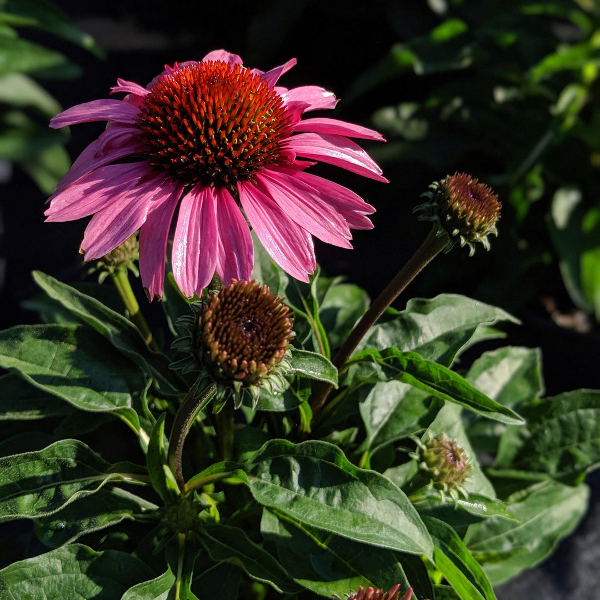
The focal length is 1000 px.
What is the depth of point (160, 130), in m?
0.260
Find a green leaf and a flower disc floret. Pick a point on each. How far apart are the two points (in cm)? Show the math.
Green leaf: pixel (335, 495), depth ≈ 24.9 cm
Flower disc floret: pixel (214, 124), depth ≈ 26.3 cm
Difference across the image ≈ 10.0 cm
Depth difference = 26.3 - 24.9 = 1.4 cm
Straight-line distance = √(difference across the image² + depth difference²) = √(10.0² + 1.4²) = 10.1 cm
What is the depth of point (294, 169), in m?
0.264
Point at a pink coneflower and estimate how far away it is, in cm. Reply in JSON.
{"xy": [213, 172], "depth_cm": 25.8}
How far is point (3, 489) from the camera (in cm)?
25.2
